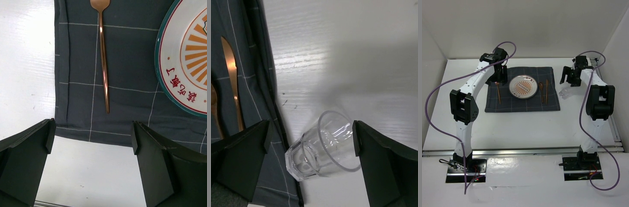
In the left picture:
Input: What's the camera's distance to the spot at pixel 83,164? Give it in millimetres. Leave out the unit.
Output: 353
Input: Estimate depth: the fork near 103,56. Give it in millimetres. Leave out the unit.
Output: 250
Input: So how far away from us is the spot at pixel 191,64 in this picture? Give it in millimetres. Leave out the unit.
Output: 242
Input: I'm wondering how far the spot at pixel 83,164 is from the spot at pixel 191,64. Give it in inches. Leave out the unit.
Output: 10.7
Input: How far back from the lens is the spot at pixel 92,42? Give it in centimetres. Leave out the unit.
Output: 24.4
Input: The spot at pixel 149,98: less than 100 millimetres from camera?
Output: no
